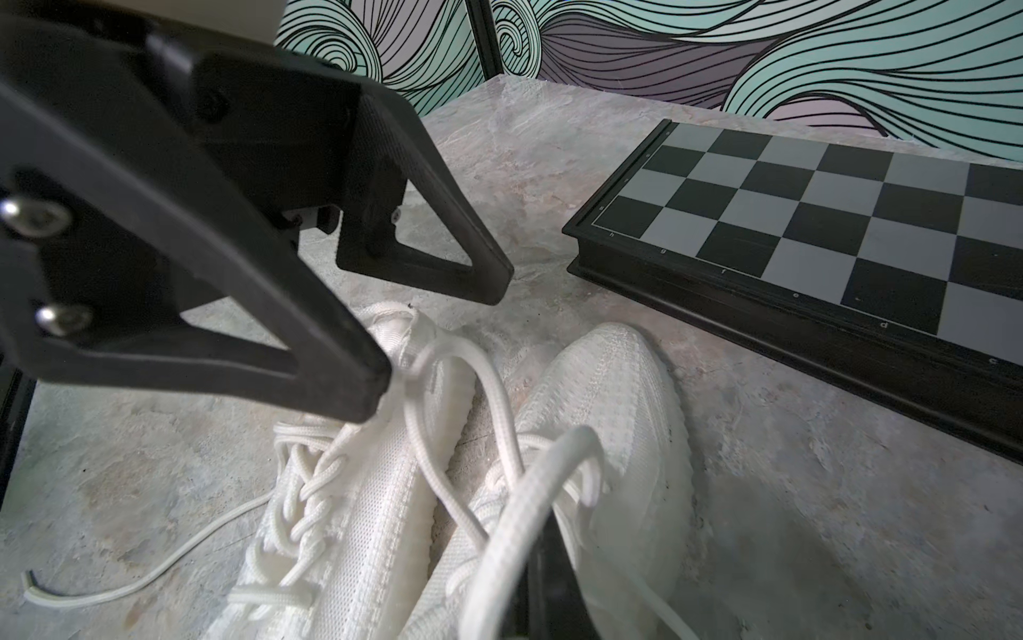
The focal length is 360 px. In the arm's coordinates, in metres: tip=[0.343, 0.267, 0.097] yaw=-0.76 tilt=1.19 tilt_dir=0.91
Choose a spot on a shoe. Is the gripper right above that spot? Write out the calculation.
Shoe: pixel (605, 388)
Spot straight below the gripper: (568, 576)
Gap right in the picture ≈ 0.028 m
Gap up in the picture ≈ 0.069 m
Picture right, in the arm's axes = (cos(yaw), sin(yaw)) = (cos(-0.76), sin(-0.76)) = (0.725, -0.689)
Picture up, in the arm's axes = (-sin(yaw), cos(yaw)) = (0.689, 0.725)
Move = gap right · picture right + gap up · picture up = 0.028 · (0.725, -0.689) + 0.069 · (0.689, 0.725) = (0.068, 0.031) m
Target = tip + move = (0.343, 0.267) + (0.068, 0.031) = (0.411, 0.298) m
Distance to move = √(0.068² + 0.031²) = 0.075 m
Lined up (within 0.02 m)? 0.075 ≥ 0.02, so no
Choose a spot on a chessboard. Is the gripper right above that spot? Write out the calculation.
Chessboard: pixel (871, 241)
Spot straight below the gripper: (568, 576)
Gap right in the picture ≈ 0.179 m
Gap up in the picture ≈ 0.134 m
Picture right, in the arm's axes = (cos(yaw), sin(yaw)) = (cos(-0.76), sin(-0.76)) = (0.725, -0.689)
Picture up, in the arm's axes = (-sin(yaw), cos(yaw)) = (0.689, 0.725)
Move = gap right · picture right + gap up · picture up = 0.179 · (0.725, -0.689) + 0.134 · (0.689, 0.725) = (0.222, -0.026) m
Target = tip + move = (0.343, 0.267) + (0.222, -0.026) = (0.565, 0.241) m
Distance to move = √(0.222² + (-0.026)²) = 0.224 m
Lined up (within 0.02 m)? 0.224 ≥ 0.02, so no
